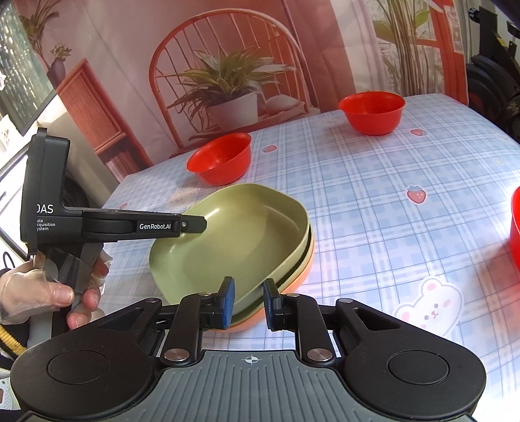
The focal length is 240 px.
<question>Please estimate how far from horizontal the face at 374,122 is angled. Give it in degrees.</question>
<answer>67 degrees</answer>
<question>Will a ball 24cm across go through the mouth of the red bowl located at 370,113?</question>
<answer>Nope</answer>
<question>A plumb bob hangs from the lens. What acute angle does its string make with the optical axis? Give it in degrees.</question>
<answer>52 degrees</answer>
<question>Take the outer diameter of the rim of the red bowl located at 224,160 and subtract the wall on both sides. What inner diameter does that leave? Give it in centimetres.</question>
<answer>10cm</answer>
